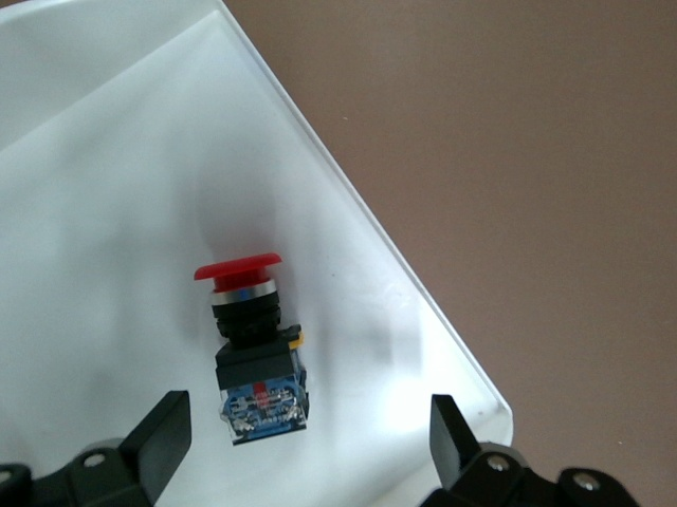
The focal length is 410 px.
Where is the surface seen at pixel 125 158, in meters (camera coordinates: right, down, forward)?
(-0.109, -0.049, 0.205)

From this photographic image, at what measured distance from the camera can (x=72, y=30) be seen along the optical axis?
0.535 feet

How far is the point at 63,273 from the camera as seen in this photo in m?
0.204

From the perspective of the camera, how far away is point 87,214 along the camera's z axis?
204mm

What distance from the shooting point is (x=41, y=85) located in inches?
7.14

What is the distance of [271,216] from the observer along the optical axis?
0.204 meters

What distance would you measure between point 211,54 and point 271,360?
0.153 metres

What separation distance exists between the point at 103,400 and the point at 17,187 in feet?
0.379

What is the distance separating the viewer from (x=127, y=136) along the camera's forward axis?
205 millimetres

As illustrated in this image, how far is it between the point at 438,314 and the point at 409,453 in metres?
0.070

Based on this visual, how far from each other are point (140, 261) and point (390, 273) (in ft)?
0.413

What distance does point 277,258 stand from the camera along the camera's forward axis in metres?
0.184

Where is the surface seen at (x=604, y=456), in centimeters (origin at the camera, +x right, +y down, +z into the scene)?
(22.4, 17.2, 34.4)

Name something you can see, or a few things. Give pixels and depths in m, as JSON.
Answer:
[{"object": "drawer floor", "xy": [106, 158], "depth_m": 0.205}, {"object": "red-capped button", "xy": [249, 338], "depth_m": 0.176}]

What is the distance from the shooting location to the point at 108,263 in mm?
204
